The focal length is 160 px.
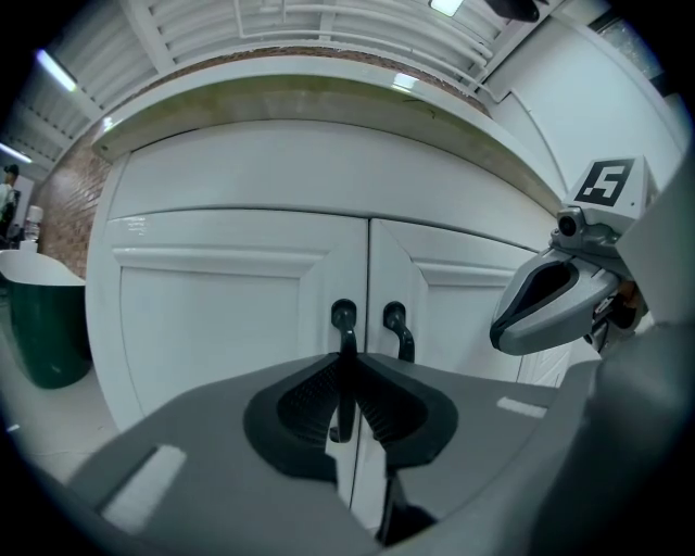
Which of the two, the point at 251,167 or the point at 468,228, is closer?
the point at 251,167

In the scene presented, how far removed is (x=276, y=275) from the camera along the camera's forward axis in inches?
4.08

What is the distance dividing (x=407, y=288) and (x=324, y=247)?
0.067 m

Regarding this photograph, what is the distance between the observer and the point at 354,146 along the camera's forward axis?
117mm

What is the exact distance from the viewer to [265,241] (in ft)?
0.339

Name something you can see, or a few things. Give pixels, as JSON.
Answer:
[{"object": "dark green bin", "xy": [40, 326]}]

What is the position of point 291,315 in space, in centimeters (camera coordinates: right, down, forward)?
(-3.8, 2.7, 10.4)

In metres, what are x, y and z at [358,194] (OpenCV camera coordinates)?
(0.008, -0.060, 0.116)

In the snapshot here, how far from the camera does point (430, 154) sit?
0.424 feet

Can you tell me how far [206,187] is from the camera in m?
0.096

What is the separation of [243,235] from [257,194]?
0.031 m

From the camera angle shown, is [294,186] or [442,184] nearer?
[294,186]

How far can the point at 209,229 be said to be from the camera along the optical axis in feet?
0.315

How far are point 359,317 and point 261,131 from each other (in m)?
0.173

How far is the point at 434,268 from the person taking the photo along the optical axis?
0.122 metres

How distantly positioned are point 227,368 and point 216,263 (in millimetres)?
76

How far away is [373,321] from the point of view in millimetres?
112
